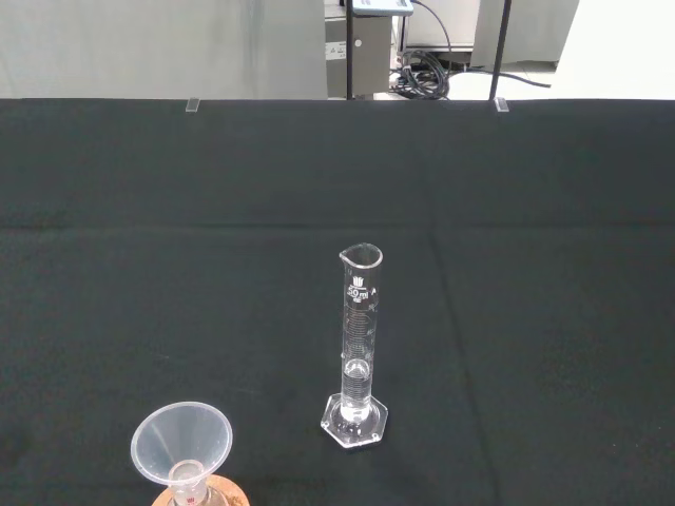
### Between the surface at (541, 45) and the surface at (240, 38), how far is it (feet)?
4.1 ft

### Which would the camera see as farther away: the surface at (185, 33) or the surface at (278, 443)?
the surface at (185, 33)

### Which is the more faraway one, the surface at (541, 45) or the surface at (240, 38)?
the surface at (541, 45)

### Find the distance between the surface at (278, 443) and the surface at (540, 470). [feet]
0.7 ft

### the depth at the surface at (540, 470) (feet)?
1.8 ft

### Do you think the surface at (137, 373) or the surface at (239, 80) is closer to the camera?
the surface at (137, 373)

